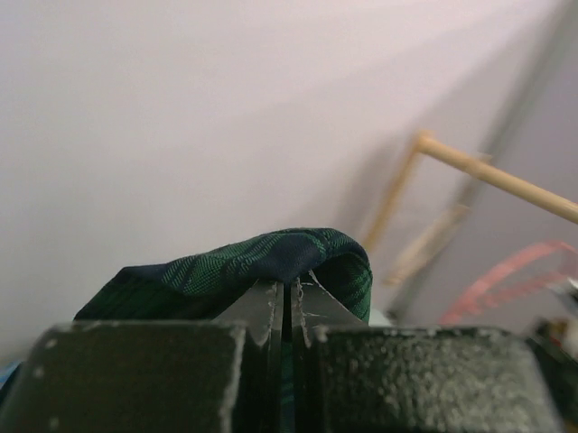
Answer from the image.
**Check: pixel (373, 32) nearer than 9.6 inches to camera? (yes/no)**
No.

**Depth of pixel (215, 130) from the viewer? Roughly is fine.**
Roughly 56 centimeters.

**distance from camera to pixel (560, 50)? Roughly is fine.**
Roughly 81 centimeters.

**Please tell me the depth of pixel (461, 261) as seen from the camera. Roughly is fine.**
Roughly 97 centimeters.

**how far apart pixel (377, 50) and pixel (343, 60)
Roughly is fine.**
Roughly 7 centimeters.

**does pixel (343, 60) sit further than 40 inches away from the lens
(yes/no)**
No.

